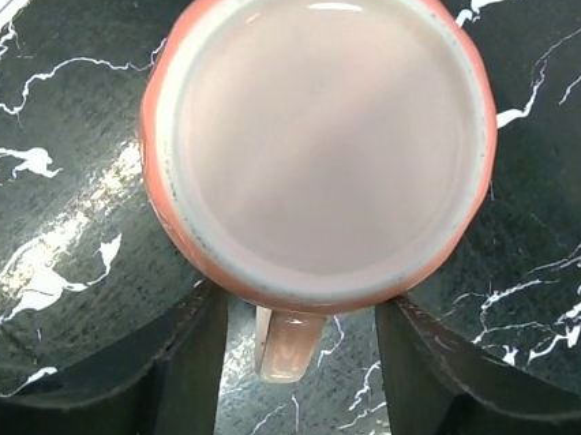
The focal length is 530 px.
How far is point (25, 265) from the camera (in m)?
0.197
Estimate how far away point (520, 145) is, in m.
0.210
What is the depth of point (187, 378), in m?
0.098
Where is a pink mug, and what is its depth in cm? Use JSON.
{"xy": [319, 130], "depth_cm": 11.4}
